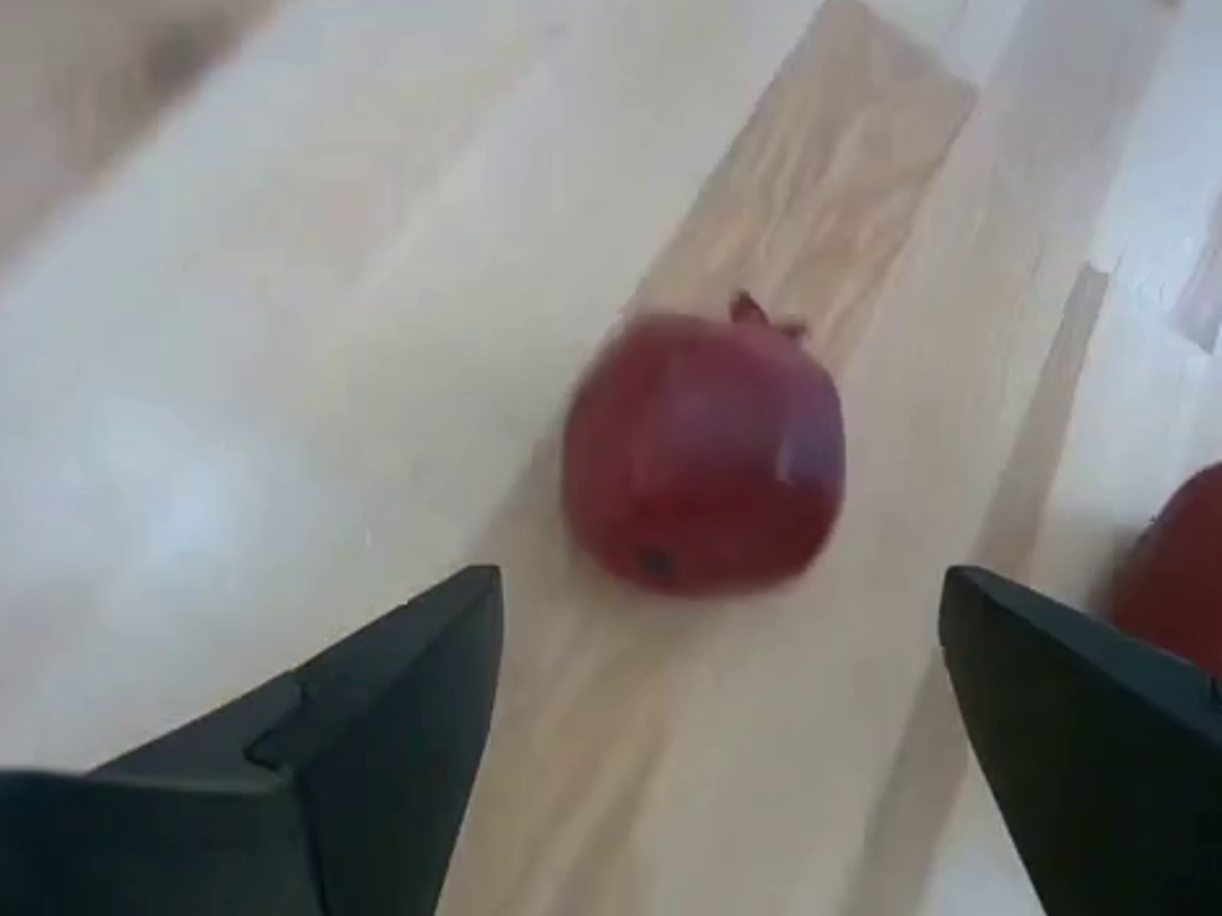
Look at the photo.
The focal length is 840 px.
### distance from camera to the small red fruit at [704, 445] (cm)?
Approximately 11.5 cm

### need width of the small red fruit at [704, 445]
Answer in cm.
Approximately 4.3 cm

